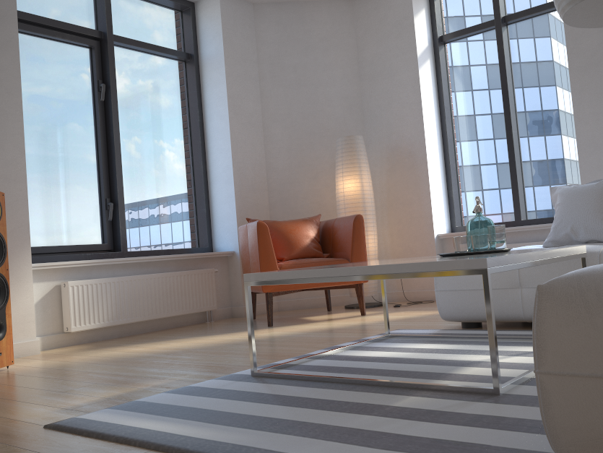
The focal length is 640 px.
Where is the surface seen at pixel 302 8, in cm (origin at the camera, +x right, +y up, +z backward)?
(1, 215, -628)

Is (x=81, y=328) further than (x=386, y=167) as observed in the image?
No

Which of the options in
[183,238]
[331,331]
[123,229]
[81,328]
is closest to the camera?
[331,331]

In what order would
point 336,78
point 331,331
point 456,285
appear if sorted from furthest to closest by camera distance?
point 336,78 > point 331,331 > point 456,285

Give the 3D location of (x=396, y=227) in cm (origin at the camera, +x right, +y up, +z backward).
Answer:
(90, -1, -606)

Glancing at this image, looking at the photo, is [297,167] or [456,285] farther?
[297,167]

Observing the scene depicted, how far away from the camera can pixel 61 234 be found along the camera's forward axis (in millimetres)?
4956

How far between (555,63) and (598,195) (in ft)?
7.05

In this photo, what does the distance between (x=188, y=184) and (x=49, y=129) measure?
142 centimetres

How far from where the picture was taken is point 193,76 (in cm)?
604

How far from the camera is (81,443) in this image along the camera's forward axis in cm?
190

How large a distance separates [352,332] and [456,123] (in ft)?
9.69

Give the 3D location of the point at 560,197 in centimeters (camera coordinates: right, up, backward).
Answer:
(165, 18, -408)

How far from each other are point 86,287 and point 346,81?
320cm

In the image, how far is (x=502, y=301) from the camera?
3.52m

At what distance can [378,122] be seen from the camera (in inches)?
243

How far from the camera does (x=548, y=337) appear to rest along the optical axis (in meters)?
1.25

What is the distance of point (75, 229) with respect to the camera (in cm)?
505

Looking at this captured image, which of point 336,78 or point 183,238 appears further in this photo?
point 336,78

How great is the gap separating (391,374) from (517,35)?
14.1 feet

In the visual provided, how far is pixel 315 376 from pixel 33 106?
3.50 metres

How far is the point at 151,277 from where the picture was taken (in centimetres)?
505

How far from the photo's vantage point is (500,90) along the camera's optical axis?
587 cm
